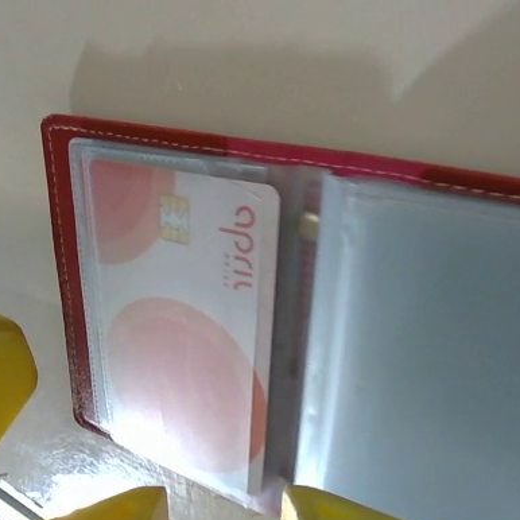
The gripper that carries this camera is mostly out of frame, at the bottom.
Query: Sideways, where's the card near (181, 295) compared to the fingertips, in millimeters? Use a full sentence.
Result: The left-right offset of the card near (181, 295) with respect to the end effector is 11 mm left.
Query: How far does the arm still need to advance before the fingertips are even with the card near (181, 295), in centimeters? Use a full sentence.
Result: Measured along the approach axis, the fingertips are short of the card near (181, 295) by 5.3 cm.
